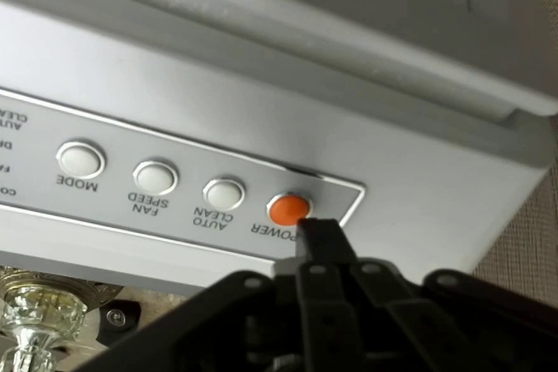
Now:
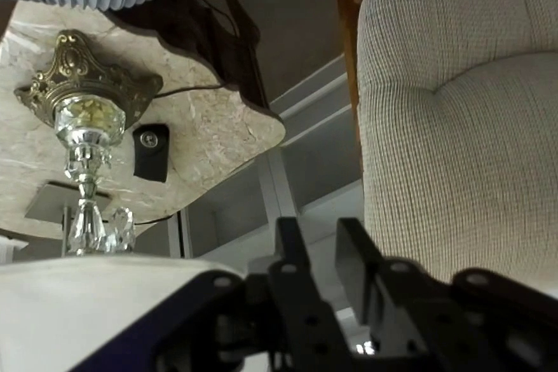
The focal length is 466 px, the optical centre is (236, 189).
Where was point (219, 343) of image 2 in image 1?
on the gripper
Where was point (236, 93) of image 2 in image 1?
hidden
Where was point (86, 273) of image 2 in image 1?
out of view
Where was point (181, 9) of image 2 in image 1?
hidden
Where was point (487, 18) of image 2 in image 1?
hidden
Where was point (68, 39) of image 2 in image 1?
hidden
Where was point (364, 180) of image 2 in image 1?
out of view
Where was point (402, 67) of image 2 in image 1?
hidden
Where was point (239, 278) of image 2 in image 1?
on the gripper
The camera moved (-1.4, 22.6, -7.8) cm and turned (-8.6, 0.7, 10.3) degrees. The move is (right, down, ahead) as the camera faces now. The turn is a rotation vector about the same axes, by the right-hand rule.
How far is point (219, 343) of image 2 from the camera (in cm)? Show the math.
Match in image 1: it moves with the camera, so can't triangulate
Estimated depth ≈ 11.9 cm
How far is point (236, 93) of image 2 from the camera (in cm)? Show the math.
Match in image 1: hidden, so can't triangulate
Estimated depth ≈ 85.7 cm
